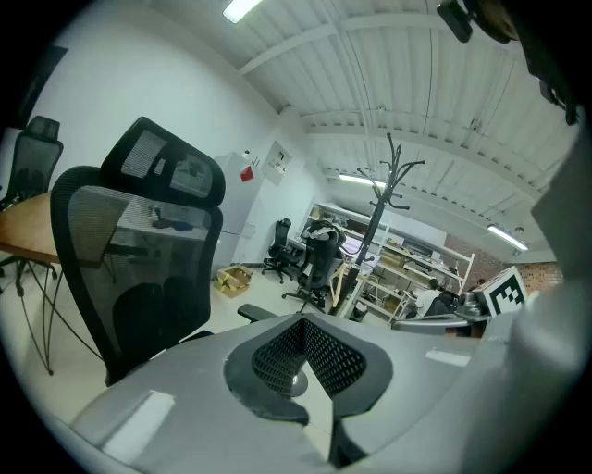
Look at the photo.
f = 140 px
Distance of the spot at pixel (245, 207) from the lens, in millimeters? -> 1594 mm
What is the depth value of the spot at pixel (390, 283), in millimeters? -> 2664 mm
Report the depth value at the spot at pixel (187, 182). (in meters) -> 0.324 m
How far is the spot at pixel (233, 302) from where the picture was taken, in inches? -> 56.8 in
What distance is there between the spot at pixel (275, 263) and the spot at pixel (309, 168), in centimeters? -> 222.1 cm
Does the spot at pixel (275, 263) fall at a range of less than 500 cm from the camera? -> yep
